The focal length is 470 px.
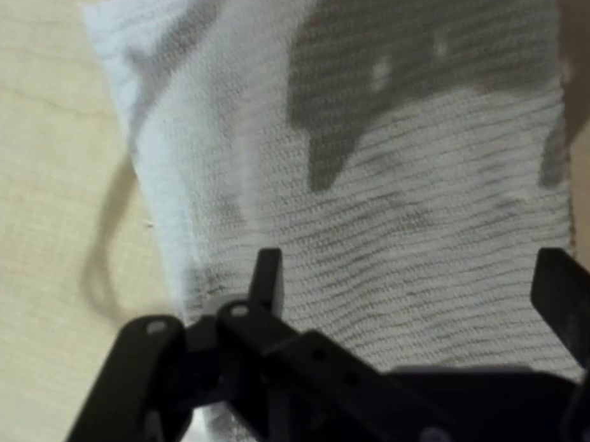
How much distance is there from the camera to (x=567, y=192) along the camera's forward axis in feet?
0.66

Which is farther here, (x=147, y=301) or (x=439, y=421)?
(x=147, y=301)

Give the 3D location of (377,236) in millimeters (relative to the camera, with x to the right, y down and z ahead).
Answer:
(38, 7, 214)

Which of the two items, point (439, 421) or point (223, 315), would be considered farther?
point (223, 315)

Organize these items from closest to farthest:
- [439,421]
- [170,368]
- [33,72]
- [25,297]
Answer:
1. [439,421]
2. [170,368]
3. [33,72]
4. [25,297]

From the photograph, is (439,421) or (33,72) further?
(33,72)

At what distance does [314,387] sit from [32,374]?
23.7 cm

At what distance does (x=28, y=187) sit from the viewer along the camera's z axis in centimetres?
23.6

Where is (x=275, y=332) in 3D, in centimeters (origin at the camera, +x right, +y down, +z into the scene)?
(-0.4, 2.5, 10.5)

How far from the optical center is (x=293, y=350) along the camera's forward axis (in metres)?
0.09

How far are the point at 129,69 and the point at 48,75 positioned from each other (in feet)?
0.13

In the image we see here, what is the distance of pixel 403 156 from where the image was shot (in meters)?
0.21

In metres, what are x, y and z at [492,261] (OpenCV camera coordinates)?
(0.092, 0.019, 0.212)

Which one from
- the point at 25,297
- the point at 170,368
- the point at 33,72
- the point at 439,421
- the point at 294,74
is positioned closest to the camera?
the point at 439,421

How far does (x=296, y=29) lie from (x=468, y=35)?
0.237 ft

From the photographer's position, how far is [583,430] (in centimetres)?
6.8

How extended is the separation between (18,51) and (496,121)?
0.22 m

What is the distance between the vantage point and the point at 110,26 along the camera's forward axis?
0.689ft

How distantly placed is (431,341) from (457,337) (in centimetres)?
1.3

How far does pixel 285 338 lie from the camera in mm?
102

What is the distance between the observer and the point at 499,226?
0.21m

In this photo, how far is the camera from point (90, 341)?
0.25 meters

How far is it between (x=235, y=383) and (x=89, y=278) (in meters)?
0.16
